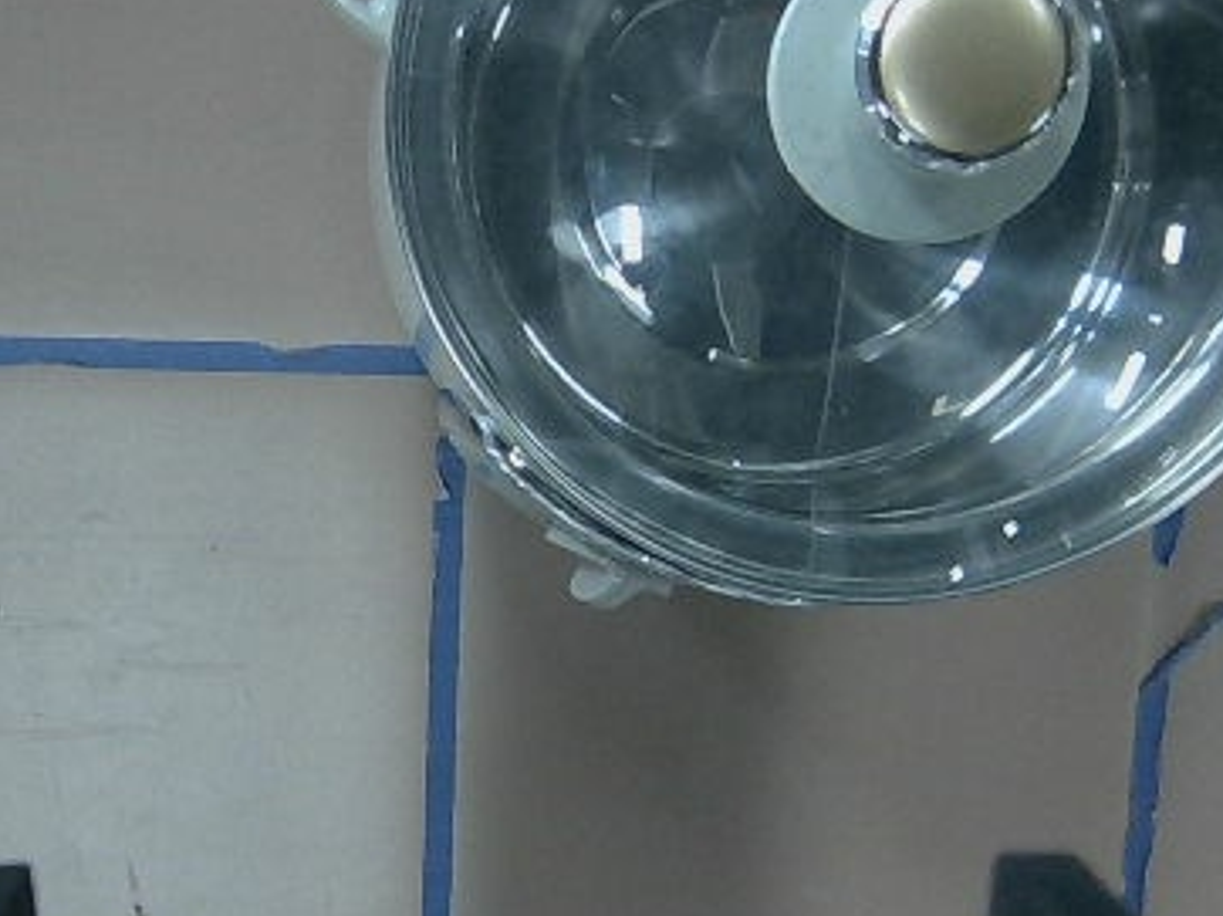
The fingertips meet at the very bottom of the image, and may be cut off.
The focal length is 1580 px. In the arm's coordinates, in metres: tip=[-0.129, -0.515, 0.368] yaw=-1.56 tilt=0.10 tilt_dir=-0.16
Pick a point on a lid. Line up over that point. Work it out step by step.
Lid: pixel (890, 92)
Spot straight below the gripper: (438, 519)
Error right in the image ≈ 0.088 m
Error up in the image ≈ 0.105 m
Image right, in the arm's axes = (cos(yaw), sin(yaw)) = (cos(-1.56), sin(-1.56)) = (0.011, -1.000)
Image up, in the arm's axes = (-sin(yaw), cos(yaw)) = (1.000, 0.011)
Move = error right * image right + error up * image up = 0.088 * (0.011, -1.000) + 0.105 * (1.000, 0.011) = (0.106, -0.087) m
Target = tip + move = (-0.129, -0.515) + (0.106, -0.087) = (-0.023, -0.602) m
Distance to move = sqrt(0.106^2 + (-0.087)^2) = 0.137 m
Already lined up (within 0.02 m)? 0.137 >= 0.02, so no
